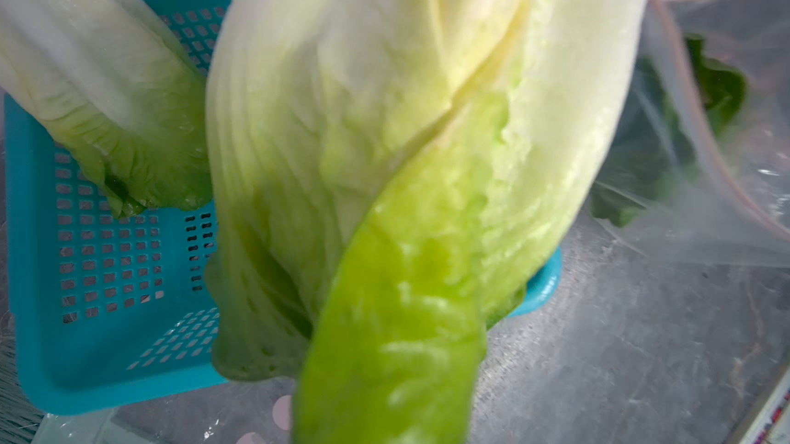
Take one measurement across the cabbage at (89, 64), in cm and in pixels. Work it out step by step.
Actual span ≈ 9.3 cm
Endpoints: (33, 115), (150, 10)
Apparent span = √((150 - 33)² + (115 - 10)²) = 157 px
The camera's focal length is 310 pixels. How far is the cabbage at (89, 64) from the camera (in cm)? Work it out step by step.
Distance = focal length × actual span / apparent span = 310 × 9.3 / 157 = 18.4 cm
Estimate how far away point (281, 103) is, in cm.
6.1
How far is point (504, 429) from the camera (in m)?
0.30
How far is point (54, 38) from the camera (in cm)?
17.6
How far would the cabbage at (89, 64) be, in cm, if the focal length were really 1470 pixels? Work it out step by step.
Distance = focal length × actual span / apparent span = 1470 × 9.3 / 157 = 87.1 cm
